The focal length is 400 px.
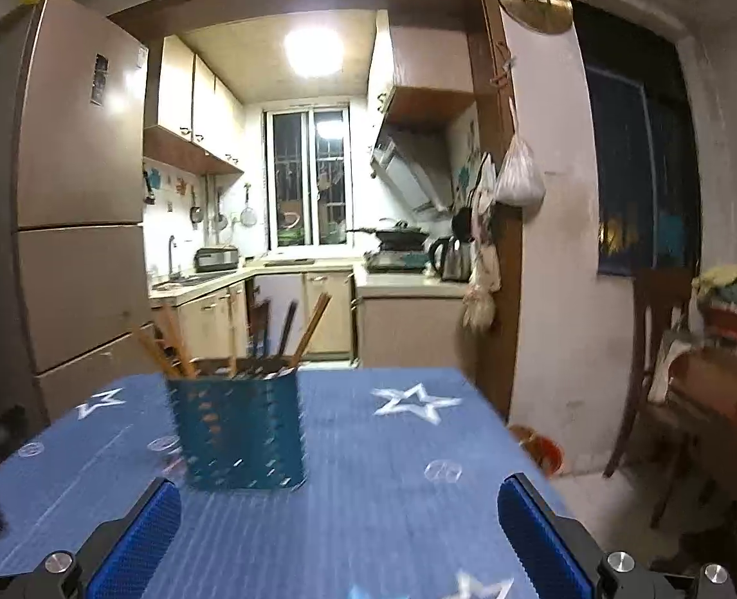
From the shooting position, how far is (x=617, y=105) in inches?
54.05

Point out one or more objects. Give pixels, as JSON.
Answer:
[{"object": "chopsticks", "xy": [310, 330]}]

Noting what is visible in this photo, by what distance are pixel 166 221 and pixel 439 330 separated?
2108 millimetres

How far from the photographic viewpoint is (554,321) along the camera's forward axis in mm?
1408

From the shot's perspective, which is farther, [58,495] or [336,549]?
[58,495]

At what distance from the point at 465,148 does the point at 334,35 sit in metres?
1.175

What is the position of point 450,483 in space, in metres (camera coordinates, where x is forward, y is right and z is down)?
(0.409, 0.097, 0.205)

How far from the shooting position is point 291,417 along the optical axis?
39.8cm

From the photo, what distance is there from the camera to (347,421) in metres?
0.577

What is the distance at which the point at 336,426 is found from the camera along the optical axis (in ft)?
1.839

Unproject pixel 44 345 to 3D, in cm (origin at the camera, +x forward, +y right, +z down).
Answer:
(71.4, -77.4, 7.8)

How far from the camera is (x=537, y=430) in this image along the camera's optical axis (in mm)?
1480

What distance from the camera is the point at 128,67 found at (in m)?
0.989

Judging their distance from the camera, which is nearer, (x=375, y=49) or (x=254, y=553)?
(x=254, y=553)

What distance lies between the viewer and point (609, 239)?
1.419 meters

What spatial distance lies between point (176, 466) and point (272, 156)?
3475 millimetres

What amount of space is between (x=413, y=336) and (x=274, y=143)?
262.7 cm

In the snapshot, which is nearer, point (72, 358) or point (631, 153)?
point (72, 358)
